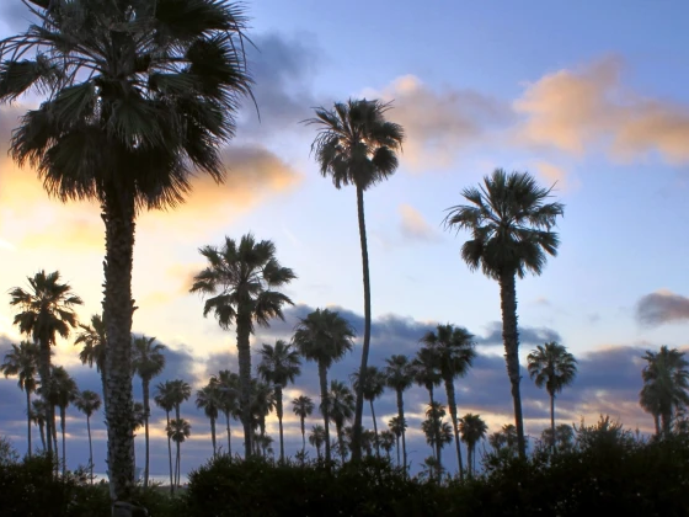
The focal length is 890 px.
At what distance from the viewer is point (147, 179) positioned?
56.0ft

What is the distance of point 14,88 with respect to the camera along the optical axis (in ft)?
55.0

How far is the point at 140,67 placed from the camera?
1726 cm

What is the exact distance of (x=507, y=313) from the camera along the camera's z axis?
37490 mm

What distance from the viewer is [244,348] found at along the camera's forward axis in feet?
152

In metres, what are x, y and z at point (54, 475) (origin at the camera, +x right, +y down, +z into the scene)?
(-5.76, 4.33, 17.24)

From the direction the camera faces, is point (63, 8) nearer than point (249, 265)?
Yes

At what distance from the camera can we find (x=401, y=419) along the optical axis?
80738 millimetres

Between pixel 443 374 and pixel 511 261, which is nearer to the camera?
pixel 511 261

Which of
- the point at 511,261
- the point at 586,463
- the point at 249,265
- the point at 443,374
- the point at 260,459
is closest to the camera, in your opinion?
the point at 586,463

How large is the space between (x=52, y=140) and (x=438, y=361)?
54.5 meters

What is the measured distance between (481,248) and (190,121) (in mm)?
23177

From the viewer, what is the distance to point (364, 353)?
36.7m

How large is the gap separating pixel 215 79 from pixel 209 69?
0.23m

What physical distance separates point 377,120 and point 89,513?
2517cm

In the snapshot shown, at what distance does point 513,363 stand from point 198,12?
2456 centimetres

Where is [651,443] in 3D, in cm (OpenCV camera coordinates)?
(442, 268, 1339)

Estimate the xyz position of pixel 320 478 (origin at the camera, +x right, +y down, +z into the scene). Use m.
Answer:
(-0.41, 3.67, 14.87)

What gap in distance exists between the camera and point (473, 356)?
6909 centimetres

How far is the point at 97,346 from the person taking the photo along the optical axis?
2647 inches

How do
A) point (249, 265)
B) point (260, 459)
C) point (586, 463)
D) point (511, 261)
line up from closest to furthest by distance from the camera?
1. point (586, 463)
2. point (260, 459)
3. point (511, 261)
4. point (249, 265)

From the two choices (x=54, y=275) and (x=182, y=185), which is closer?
(x=182, y=185)

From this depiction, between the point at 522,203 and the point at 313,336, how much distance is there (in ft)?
91.0
